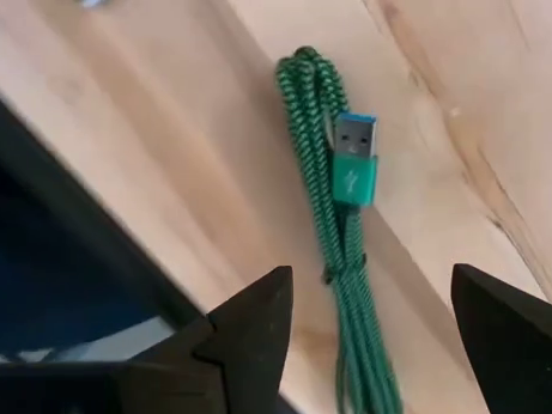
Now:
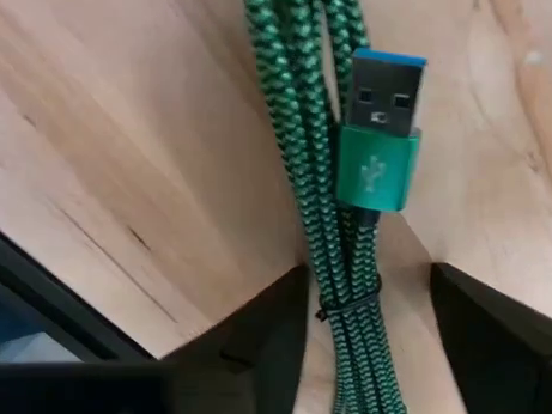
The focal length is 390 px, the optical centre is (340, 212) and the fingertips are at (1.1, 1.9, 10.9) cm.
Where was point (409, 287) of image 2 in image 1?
[391, 268]
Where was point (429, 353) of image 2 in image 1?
[406, 316]
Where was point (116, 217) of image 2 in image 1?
[199, 222]
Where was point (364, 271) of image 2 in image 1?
[353, 246]
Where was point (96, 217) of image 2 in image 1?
[187, 222]
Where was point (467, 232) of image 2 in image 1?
[425, 227]
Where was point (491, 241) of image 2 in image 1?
[441, 232]
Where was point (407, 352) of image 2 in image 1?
[392, 316]
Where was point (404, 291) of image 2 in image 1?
[387, 270]
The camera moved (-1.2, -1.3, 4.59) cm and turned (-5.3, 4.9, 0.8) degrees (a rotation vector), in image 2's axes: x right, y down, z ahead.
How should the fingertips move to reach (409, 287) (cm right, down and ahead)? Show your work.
Match in image 1: (391, 268)
Lens distortion: small
Corrected for the turn = (391, 268) rotated by (5.3, -4.9, -0.8) degrees = (358, 231)
Shift in y = 231 − 287 = -56 px
Pixels from centre = 231 − 212 = 19 px
Depth = (focal length × move down − pixels from centre × move ahead) ÷ shift = (390 × (-1.3) − 19 × 4.59) ÷ (-56) = (-507 − 87.21) ÷ (-56) = -594.21 ÷ (-56) = 10.6 cm
Right of the camera = (x − centre x) × depth ÷ focal length = (409 − 340) × 10.6 ÷ 390 = 1.9 cm
Down from the camera = (y − centre y) × depth ÷ focal length = (287 − 212) × 10.6 ÷ 390 = 2.0 cm
Offset = (right, down, depth) − fingertips = (1.9, 2.0, 10.6) − (1.1, 1.9, 10.9) = (0.8, 0.1, -0.3) cm
Between the fingers? yes
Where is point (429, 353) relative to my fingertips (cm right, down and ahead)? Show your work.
Match in image 1: (406, 316)
Lens distortion: small
Corrected for the turn = (406, 316) rotated by (5.3, -4.9, -0.8) degrees = (372, 277)
Shift in y = 277 − 353 = -76 px
Pixels from centre = 277 − 212 = 65 px
Depth = (focal length × move down − pixels from centre × move ahead) ÷ shift = (390 × (-1.3) − 65 × 4.59) ÷ (-76) = (-507 − 298.35) ÷ (-76) = -805.35 ÷ (-76) = 10.6 cm
Right of the camera = (x − centre x) × depth ÷ focal length = (429 − 340) × 10.6 ÷ 390 = 2.4 cm
Down from the camera = (y − centre y) × depth ÷ focal length = (353 − 212) × 10.6 ÷ 390 = 3.8 cm
Offset = (right, down, depth) − fingertips = (2.4, 3.8, 10.6) − (1.1, 1.9, 10.9) = (1.3, 1.9, -0.3) cm
Between the fingers? maybe
